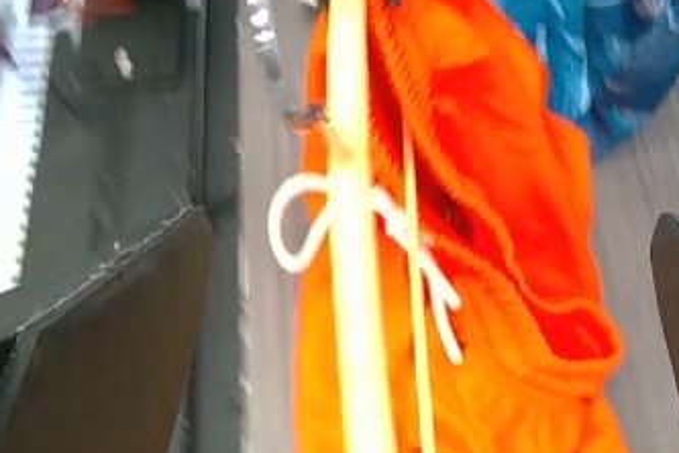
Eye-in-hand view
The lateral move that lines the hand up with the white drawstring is 0.4 cm to the right.
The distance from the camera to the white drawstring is 42.2 cm.
